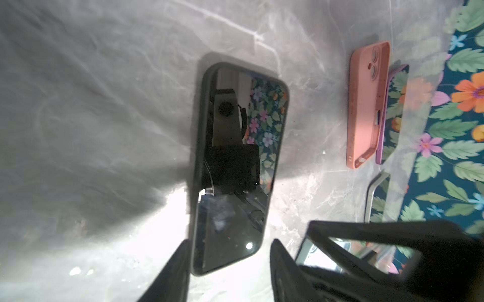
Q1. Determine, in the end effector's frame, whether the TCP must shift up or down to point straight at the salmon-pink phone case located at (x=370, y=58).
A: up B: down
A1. A

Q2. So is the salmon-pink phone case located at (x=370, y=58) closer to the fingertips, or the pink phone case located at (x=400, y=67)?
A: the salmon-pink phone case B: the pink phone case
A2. A

